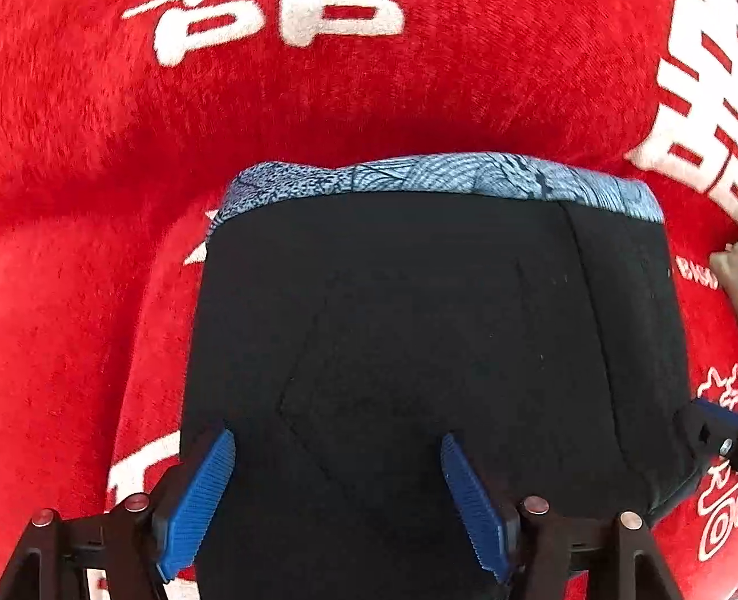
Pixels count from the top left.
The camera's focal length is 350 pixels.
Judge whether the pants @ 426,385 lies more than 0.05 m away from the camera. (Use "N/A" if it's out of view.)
yep

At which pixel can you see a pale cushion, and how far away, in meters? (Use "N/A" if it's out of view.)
N/A

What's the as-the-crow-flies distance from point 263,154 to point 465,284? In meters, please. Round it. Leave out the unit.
0.17

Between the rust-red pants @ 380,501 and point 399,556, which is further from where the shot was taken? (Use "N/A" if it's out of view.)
N/A

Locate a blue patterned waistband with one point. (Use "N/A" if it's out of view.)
449,180

